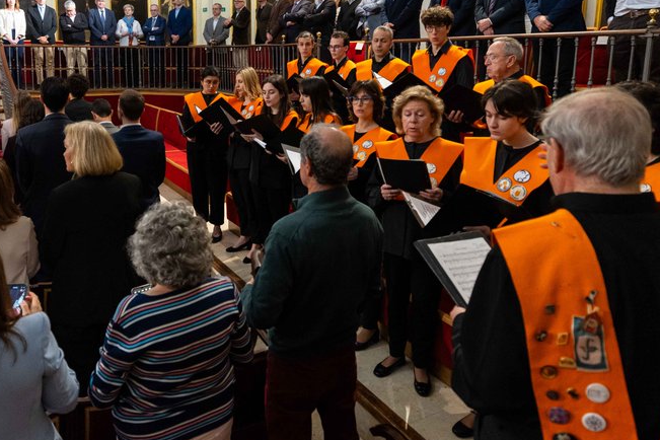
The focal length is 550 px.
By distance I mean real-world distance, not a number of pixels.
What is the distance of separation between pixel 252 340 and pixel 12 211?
1.29 meters

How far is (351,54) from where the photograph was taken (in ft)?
24.3

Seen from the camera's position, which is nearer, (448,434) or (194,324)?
(194,324)

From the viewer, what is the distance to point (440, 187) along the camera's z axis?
3.21m

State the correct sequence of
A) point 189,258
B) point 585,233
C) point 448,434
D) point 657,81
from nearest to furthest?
point 585,233, point 189,258, point 448,434, point 657,81

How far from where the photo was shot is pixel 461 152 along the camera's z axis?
3.22 metres

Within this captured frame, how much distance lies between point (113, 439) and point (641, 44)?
529 cm

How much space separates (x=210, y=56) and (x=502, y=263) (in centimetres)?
1216

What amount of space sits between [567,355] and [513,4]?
17.8ft

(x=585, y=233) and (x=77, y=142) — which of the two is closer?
(x=585, y=233)

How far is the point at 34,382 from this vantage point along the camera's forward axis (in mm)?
1435

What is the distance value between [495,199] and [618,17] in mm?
3366

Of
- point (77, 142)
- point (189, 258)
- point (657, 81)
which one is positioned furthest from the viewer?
point (657, 81)

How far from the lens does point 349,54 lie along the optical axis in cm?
717

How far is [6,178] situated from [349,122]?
3.43 meters

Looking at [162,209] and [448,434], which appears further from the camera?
[448,434]

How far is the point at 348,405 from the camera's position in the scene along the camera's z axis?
2.34 m

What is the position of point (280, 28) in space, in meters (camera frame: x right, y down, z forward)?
(-0.93, -3.53, 9.73)

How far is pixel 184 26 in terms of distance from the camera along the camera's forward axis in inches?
496

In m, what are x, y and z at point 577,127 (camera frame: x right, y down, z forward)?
(0.50, -0.20, 1.21)

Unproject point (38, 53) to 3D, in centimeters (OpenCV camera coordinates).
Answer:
(-647, -366, 1104)

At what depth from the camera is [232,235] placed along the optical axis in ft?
18.6

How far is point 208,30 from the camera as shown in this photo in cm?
1224
